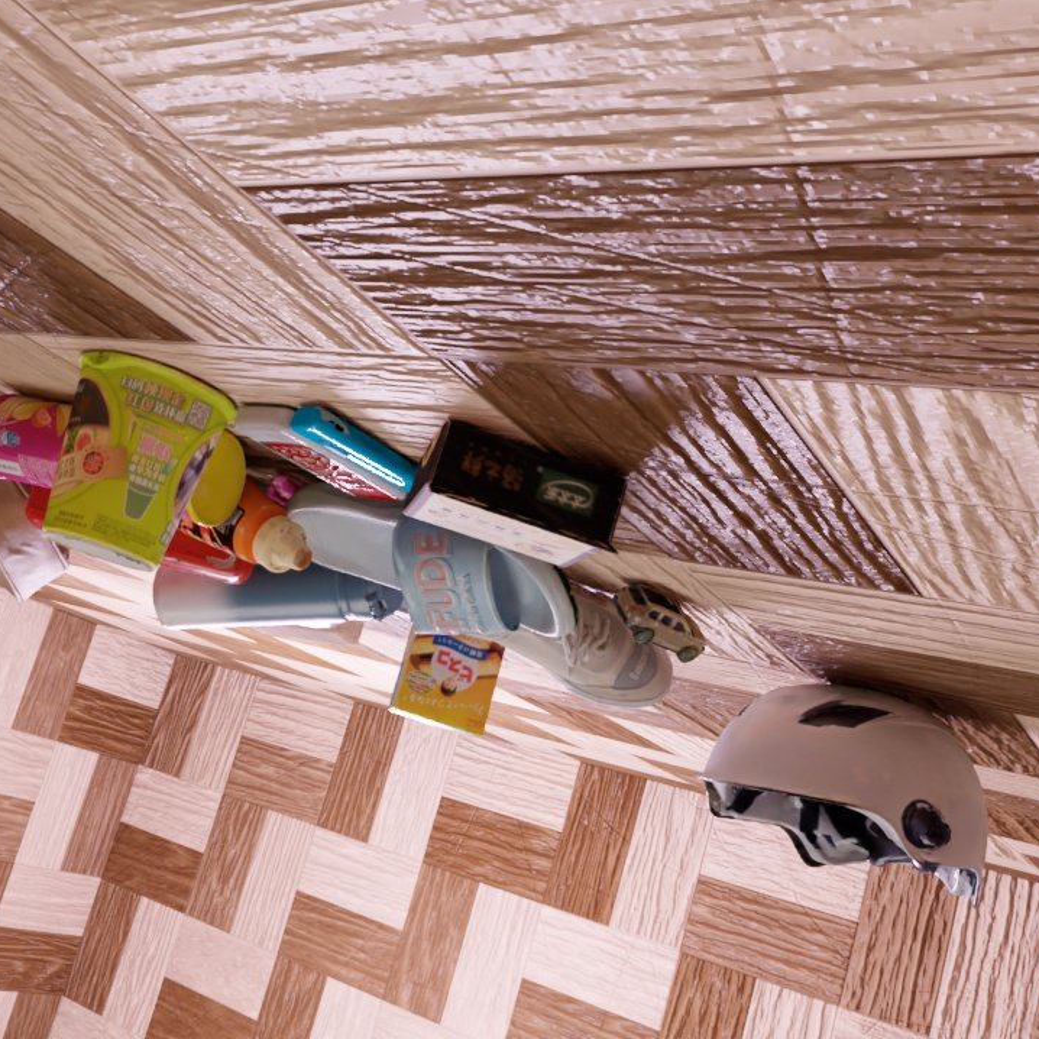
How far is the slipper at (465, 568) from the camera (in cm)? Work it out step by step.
Opposite edges: (286, 511), (575, 626)
Physical size parallel to the image plane: about 22.7 cm
Size in pixels = sqrt((575 - 286)^2 + (626 - 511)^2) = 311 px
Focal length: about 1330 px
Depth = focal length * physical size / size in pixels = 1330 * 22.7 / 311 = 97.1 cm
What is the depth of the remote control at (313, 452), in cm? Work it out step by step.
Opposite edges: (241, 406), (407, 494)
Physical size parallel to the image plane: about 12.8 cm
Size in pixels = sqrt((407 - 241)^2 + (494 - 406)^2) = 188 px
Depth = focal length * physical size / size in pixels = 1330 * 12.8 / 188 = 90.6 cm
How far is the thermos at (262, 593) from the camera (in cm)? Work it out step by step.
Opposite edges: (153, 598), (401, 595)
Physical size parallel to the image plane: about 21.5 cm
Size in pixels = sqrt((401 - 153)^2 + (598 - 595)^2) = 248 px
Depth = focal length * physical size / size in pixels = 1330 * 21.5 / 248 = 115.3 cm
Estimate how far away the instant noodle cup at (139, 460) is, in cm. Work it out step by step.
Opposite edges: (164, 363), (102, 558)
Physical size parallel to the image plane: about 13.6 cm
Size in pixels = sqrt((164 - 102)^2 + (558 - 363)^2) = 205 px
Depth = focal length * physical size / size in pixels = 1330 * 13.6 / 205 = 88.2 cm
